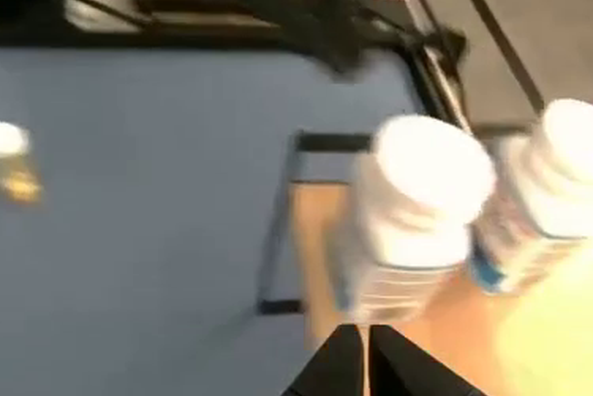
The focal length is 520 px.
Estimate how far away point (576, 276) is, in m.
0.264
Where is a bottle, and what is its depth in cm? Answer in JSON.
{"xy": [570, 165], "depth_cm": 18.7}
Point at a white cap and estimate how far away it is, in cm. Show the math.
Location: (432, 159)
Endpoints: (376, 138), (489, 194)
Span in the image = √((489 - 376)² + (194 - 138)²) = 126 px
Actual span ≈ 4.1 cm
Distance = focal length · actual span / span in the image = 520 · 4.1 / 126 = 16.9 cm
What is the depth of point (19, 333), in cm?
34.0
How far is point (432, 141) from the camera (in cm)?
17.1
